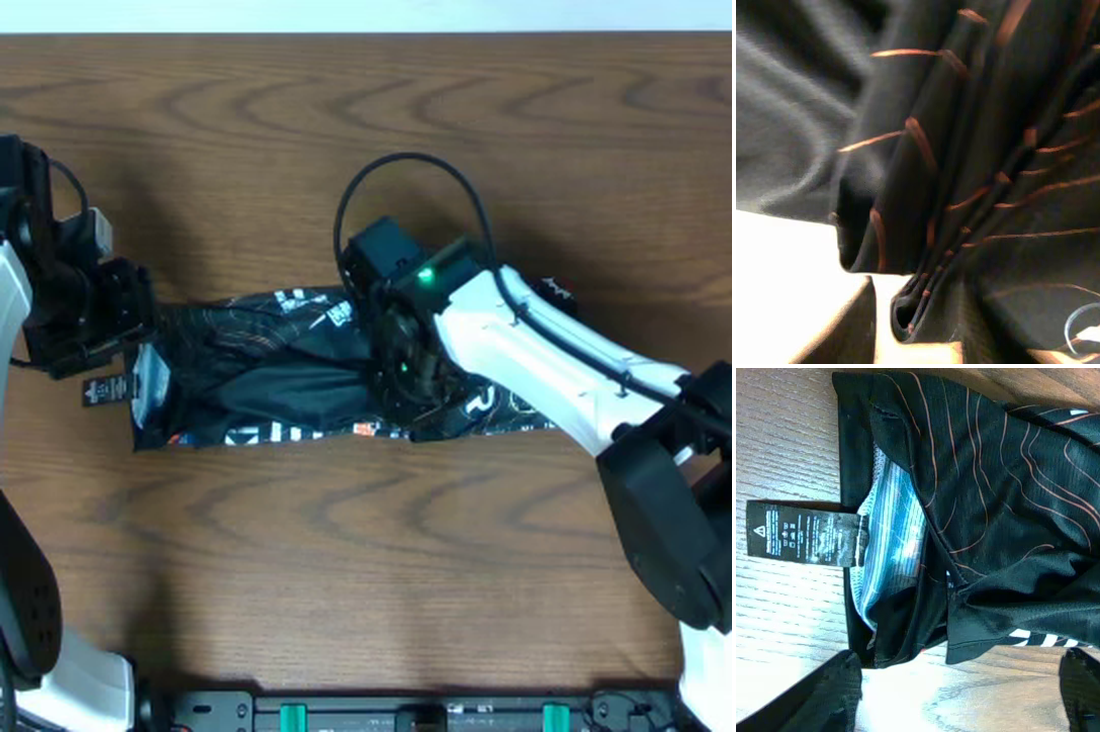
Along the gripper's pointing direction, the black care label at (803, 533) lies ahead of the fingertips by 85 millimeters.
Depth aside, aligning with the black care label at (803, 533) needs a move of 81 millimeters left and 6 millimeters up.
